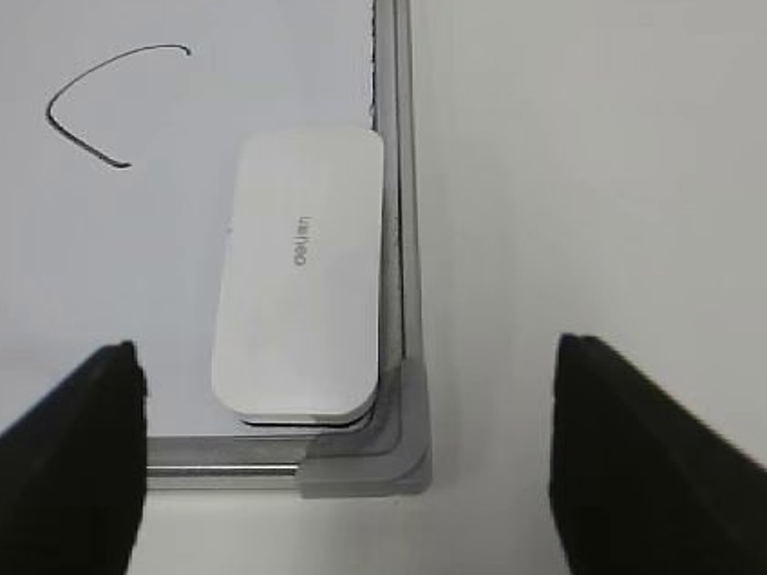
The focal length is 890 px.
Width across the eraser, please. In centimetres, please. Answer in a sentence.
It's about 6.4 cm across.
